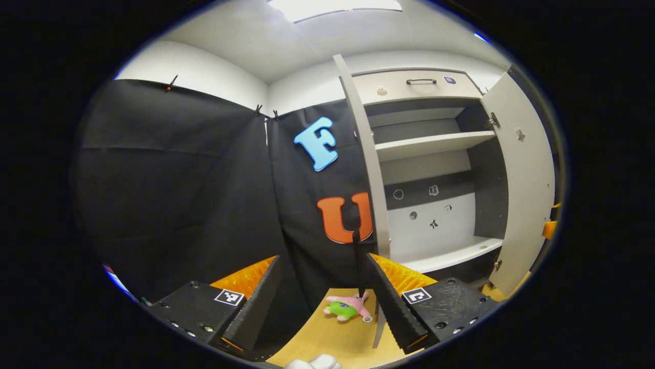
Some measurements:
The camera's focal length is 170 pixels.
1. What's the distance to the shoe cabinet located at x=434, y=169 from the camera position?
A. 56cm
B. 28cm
B.
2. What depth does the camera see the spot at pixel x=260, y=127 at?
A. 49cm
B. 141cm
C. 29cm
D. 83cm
A.
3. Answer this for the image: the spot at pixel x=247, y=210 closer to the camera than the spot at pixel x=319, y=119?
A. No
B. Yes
B.
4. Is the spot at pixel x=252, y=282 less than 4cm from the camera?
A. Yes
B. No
B.
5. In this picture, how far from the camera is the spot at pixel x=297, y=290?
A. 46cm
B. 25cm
A.
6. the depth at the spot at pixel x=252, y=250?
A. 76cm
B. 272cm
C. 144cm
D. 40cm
D.
